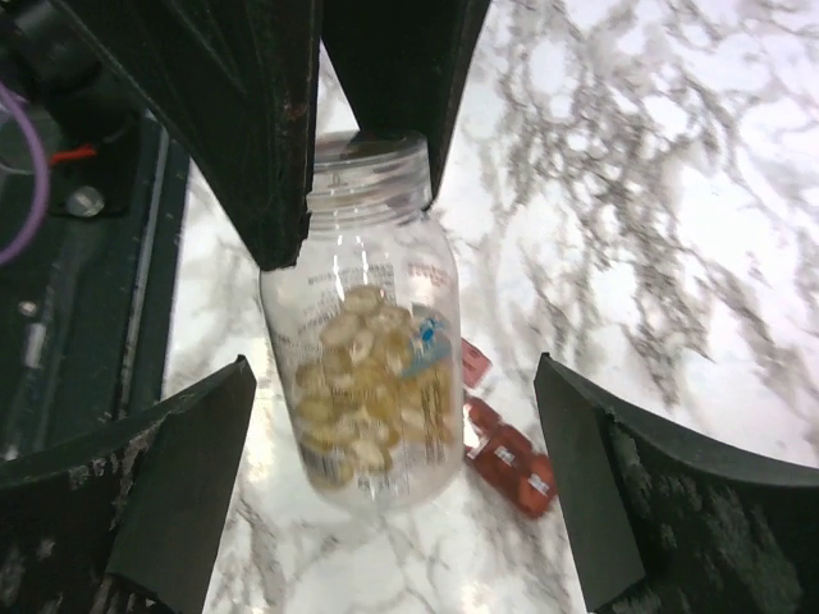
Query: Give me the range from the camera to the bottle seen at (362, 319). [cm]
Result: 10.8 cm from the camera.
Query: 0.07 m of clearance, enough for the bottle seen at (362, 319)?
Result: yes
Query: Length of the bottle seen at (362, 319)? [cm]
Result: 9.5 cm, roughly.
